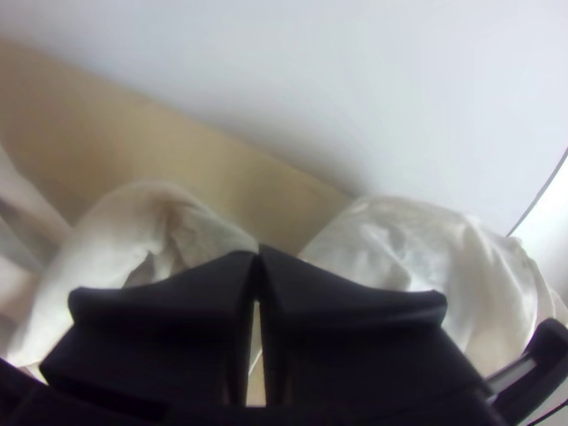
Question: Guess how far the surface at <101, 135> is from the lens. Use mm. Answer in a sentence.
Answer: From where the picture was taken, the surface at <101, 135> is about 257 mm away.

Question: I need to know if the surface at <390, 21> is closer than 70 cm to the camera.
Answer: Yep.

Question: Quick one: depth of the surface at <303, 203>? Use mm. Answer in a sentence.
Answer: Looking through the camera, the surface at <303, 203> is about 353 mm away.

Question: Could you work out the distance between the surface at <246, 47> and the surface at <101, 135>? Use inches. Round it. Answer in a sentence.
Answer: distance from the surface at <246, 47> to the surface at <101, 135> is roughly 12 in

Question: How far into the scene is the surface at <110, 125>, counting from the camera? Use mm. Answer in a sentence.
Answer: The range from the camera to the surface at <110, 125> is 276 mm.

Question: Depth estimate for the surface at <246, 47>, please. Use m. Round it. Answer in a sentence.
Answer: The camera sees the surface at <246, 47> at a depth of 0.41 m.

